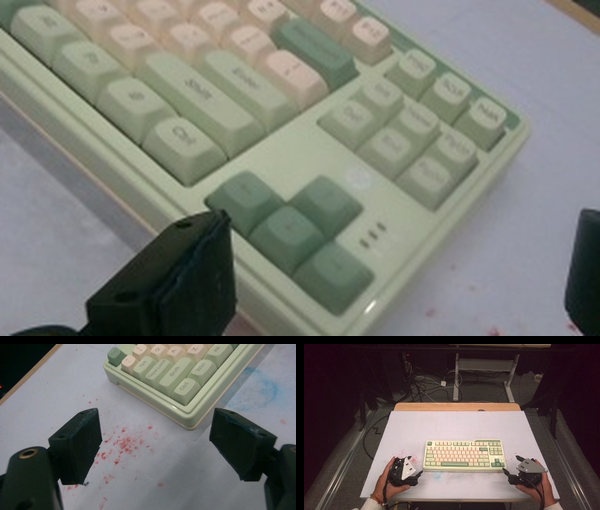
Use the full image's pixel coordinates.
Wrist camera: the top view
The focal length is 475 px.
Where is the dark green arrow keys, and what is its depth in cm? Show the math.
Position in the image: (291, 227)
Endpoints: (267, 219), (306, 258)
Size in pixels = sqrt((306 - 267)^2 + (258 - 219)^2) = 55 px
Real size ≈ 1.7 cm
Depth = focal length * real size / size in pixels = 475 * 1.7 / 55 = 14.7 cm
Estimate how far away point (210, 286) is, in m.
0.09
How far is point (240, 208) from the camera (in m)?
0.15
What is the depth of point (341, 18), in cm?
21.2
